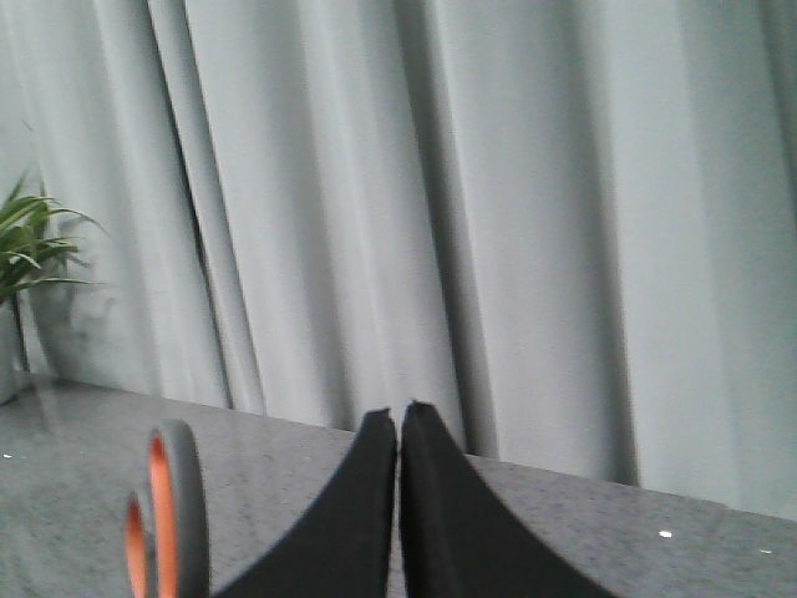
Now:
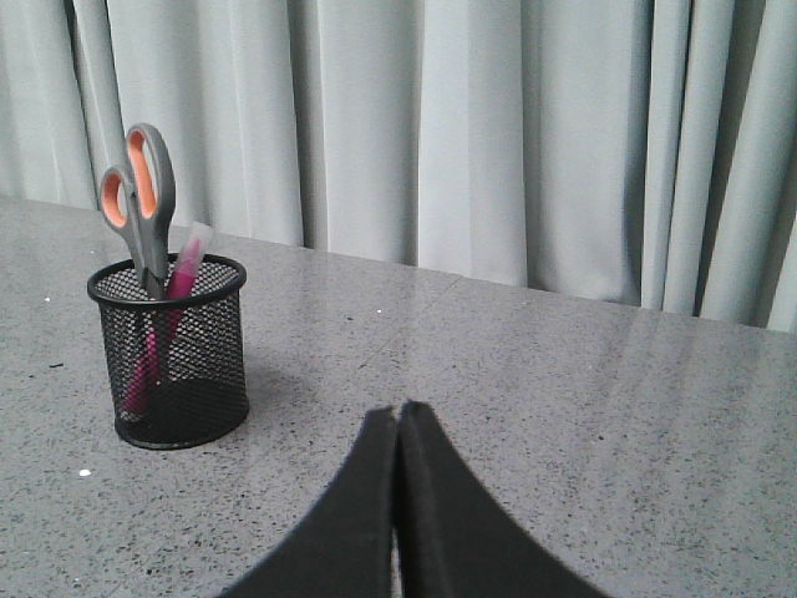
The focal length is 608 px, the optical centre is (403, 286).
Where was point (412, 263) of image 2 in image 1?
[632, 475]
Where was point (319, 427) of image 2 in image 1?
out of view
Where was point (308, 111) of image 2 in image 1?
[455, 274]
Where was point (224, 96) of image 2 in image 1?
[353, 268]
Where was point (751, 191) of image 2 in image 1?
out of view
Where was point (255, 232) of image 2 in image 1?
hidden
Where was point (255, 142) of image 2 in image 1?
[393, 322]
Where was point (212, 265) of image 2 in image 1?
out of view
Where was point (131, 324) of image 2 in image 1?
out of view
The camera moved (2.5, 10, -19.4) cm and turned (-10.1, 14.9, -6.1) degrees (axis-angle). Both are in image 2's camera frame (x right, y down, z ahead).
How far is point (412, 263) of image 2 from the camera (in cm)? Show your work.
In image 1: (632, 475)
Lens distortion: small
Corrected for the turn = (632, 475) rotated by (10.1, -14.9, 6.1) degrees = (445, 368)
Parallax in y = 368 - 263 = 105 px
Pixels from centre = 368 - 286 = 82 px
Depth = (focal length * move down - pixels from centre * move ahead) / parallax = (608 * 10 - 82 * (-19.4)) / 105 = (6080 - (-1590.8)) / 105 = 7670.8 / 105 = 73.1 cm
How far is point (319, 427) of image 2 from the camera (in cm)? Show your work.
In image 1: out of view, so can't triangulate
Depth by eye ≈ 38.9 cm
